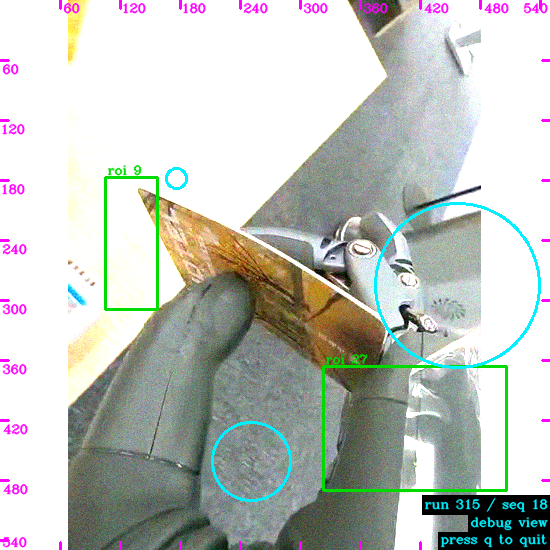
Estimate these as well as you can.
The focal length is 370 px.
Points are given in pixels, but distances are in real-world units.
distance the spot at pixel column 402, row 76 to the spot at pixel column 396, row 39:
24 centimetres
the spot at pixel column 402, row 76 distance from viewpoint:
224 centimetres
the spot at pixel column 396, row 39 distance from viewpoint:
226 centimetres
